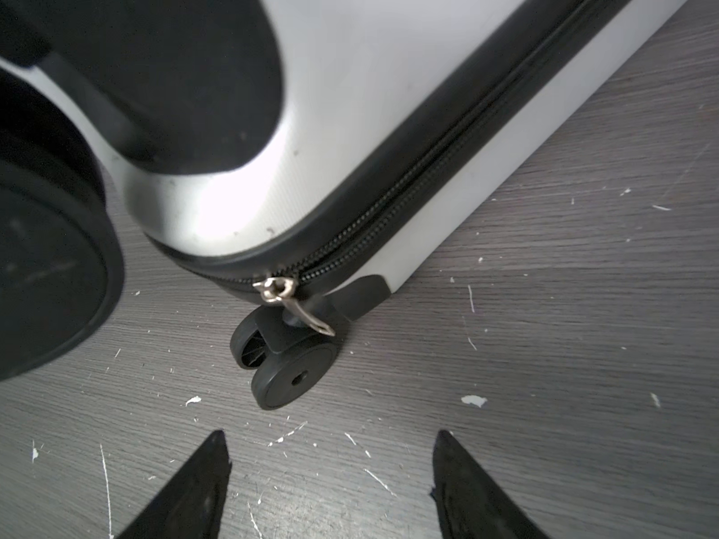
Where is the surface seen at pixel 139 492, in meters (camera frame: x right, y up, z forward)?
(-0.176, -0.167, 0.226)

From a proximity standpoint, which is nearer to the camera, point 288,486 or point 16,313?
point 16,313

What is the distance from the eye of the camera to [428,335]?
0.648 ft

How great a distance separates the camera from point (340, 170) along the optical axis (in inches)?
3.04

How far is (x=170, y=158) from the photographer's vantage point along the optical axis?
69 mm

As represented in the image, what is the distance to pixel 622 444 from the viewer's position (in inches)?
6.16

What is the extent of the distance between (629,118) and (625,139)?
0.014 metres

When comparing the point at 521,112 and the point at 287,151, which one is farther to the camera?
the point at 521,112

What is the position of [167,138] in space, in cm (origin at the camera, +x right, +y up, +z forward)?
(-4.3, 2.7, 6.3)

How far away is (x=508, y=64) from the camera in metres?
0.093

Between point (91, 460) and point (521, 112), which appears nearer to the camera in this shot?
point (521, 112)

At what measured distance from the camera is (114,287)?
0.069m

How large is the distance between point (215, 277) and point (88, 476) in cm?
30.0

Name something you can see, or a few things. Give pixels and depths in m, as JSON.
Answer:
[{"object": "spinner wheel", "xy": [288, 368], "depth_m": 0.166}]

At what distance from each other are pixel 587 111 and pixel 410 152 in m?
0.193

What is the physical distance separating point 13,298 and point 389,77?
0.093 m

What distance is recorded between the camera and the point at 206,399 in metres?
0.232

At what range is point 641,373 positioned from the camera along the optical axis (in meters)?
0.163
